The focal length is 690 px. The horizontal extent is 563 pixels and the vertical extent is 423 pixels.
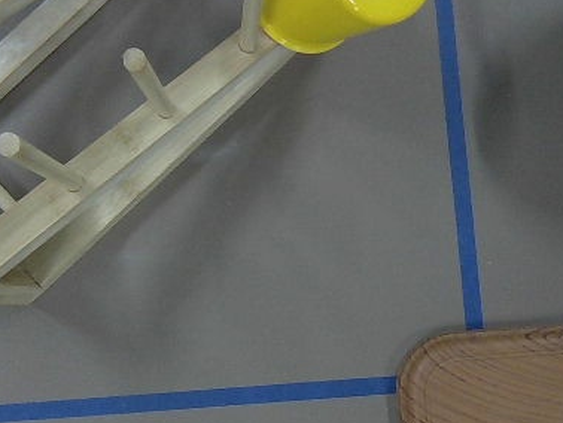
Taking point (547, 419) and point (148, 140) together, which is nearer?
point (148, 140)

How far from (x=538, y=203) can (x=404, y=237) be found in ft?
0.26

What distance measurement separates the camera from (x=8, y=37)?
39.4 cm

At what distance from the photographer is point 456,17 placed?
16.30 inches

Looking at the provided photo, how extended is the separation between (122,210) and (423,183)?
17.1 centimetres

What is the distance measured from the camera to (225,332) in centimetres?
38.9

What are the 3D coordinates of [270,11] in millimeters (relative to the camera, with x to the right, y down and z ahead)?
(-6, -98, 344)

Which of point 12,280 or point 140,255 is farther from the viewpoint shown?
point 140,255

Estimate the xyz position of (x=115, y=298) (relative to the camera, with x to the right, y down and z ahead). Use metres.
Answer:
(-0.095, 0.050, 0.392)

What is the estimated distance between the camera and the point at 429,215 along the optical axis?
1.307ft

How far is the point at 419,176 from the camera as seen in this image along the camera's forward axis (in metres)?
0.40

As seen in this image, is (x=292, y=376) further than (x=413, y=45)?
No

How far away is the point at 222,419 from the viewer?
38.3cm

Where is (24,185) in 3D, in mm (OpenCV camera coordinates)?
(-149, -15, 401)

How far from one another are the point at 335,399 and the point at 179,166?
0.16 m

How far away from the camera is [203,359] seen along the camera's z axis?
0.39 m

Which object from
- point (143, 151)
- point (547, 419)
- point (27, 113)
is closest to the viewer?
point (143, 151)

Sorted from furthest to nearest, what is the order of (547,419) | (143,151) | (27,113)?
(27,113) → (547,419) → (143,151)

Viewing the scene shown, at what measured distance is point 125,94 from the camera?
0.41 meters

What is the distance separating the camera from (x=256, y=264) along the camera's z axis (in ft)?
1.29

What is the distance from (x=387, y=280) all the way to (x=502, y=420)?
97 mm

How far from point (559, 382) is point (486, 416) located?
44 millimetres

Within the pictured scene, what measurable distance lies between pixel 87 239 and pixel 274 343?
11.9 centimetres
